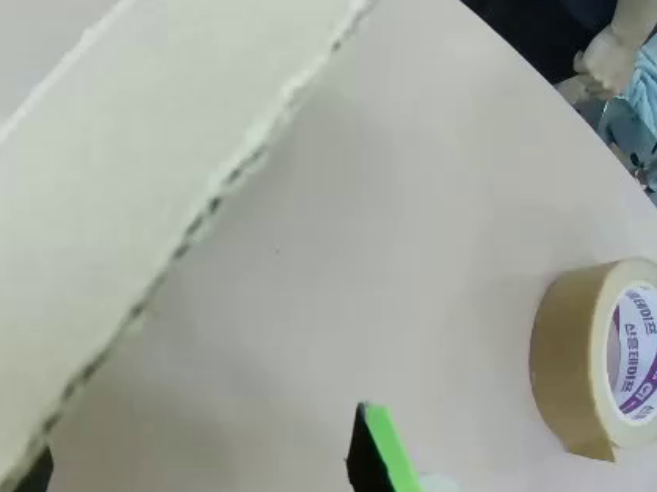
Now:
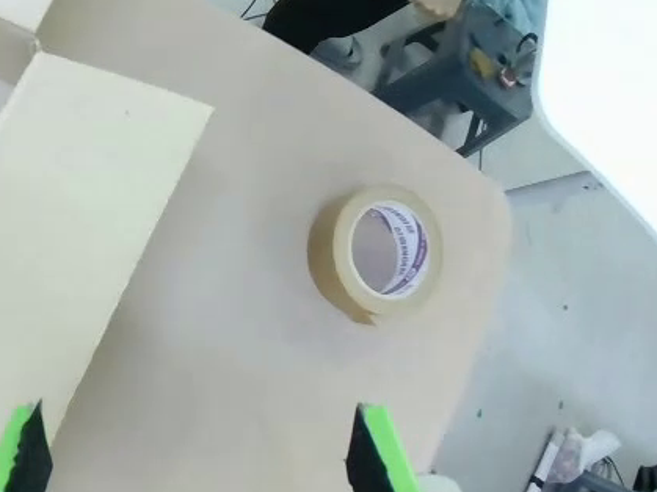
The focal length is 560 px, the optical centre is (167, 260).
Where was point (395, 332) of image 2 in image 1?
[602, 470]
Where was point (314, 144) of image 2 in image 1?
[547, 191]
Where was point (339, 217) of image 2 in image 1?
[599, 296]
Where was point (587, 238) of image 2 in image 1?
out of view
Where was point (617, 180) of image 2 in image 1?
out of view
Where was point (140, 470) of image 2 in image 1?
out of view
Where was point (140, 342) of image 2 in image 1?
[279, 451]
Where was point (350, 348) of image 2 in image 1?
[552, 489]
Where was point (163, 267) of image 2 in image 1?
[337, 333]
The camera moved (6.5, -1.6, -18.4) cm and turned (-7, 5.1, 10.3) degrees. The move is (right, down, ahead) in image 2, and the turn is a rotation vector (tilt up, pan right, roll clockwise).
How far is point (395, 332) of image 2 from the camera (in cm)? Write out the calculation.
Match in image 1: (602, 470)
Lens distortion: too large to triangulate
Depth by eye ~ 49.3 cm
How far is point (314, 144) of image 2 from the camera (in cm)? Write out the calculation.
Match in image 1: (547, 191)
Lens distortion: too large to triangulate
Depth by eye ~ 48.9 cm
